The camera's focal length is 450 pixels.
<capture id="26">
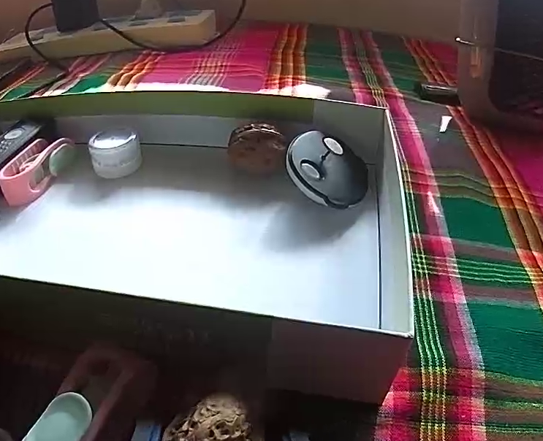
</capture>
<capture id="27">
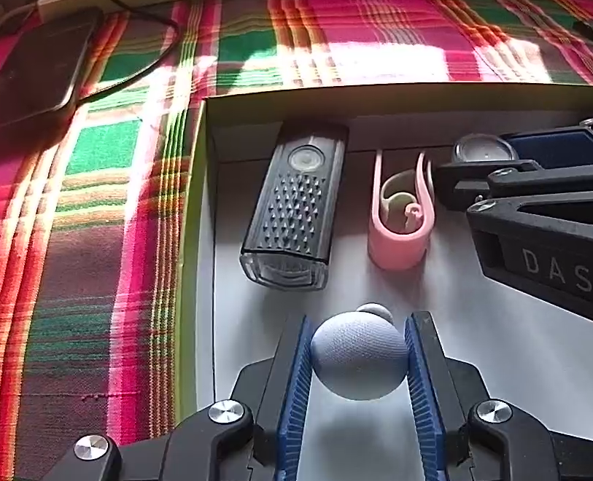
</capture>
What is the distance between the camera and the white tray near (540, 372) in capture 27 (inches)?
5.0 inches
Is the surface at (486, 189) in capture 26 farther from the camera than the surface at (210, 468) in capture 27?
yes
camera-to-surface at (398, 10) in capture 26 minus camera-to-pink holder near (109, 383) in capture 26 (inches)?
15.0 inches
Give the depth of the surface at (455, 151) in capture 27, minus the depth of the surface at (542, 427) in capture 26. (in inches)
1.5 inches
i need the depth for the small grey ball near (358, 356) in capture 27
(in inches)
4.3 inches
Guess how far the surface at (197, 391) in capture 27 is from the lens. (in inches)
4.3 inches
